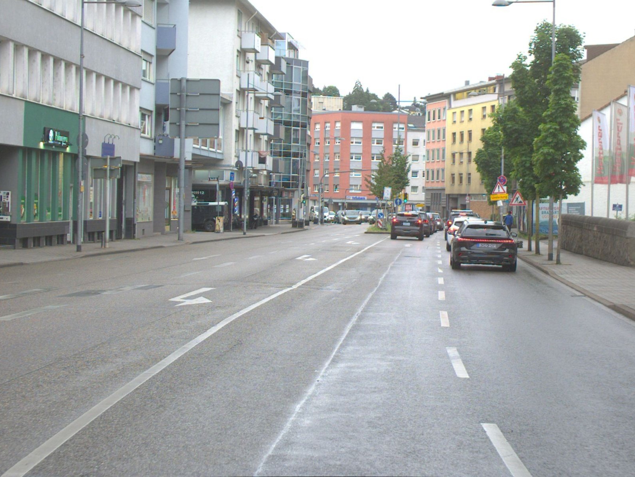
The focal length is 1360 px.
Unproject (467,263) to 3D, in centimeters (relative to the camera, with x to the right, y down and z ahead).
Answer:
(431, 72, 3901)

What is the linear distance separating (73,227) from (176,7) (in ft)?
76.2

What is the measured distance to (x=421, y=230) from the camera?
251ft

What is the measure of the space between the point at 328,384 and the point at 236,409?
205 centimetres

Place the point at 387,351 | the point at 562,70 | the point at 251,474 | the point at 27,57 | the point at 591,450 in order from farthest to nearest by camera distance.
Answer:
the point at 27,57 → the point at 562,70 → the point at 387,351 → the point at 591,450 → the point at 251,474

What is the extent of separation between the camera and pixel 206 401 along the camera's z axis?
11.3m

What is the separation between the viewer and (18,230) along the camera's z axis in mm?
46457

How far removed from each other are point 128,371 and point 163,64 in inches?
2235

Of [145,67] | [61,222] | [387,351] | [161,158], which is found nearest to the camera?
[387,351]

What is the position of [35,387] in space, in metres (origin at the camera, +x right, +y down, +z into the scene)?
(-2.41, 1.26, 11.62)

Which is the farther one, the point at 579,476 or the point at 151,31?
the point at 151,31

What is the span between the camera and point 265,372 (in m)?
13.3

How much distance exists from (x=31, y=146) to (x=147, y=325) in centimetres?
2956

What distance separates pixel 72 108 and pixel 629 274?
23161mm

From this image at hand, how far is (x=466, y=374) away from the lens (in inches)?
549

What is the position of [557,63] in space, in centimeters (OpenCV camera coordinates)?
(893, -645, 5048)

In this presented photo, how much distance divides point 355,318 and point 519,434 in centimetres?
1000

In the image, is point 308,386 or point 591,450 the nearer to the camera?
point 591,450

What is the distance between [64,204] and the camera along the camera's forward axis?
168 feet

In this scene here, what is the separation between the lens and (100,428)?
9.52 meters

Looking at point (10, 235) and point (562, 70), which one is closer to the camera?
point (562, 70)

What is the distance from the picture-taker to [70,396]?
442 inches

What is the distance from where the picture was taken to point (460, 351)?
1632 centimetres
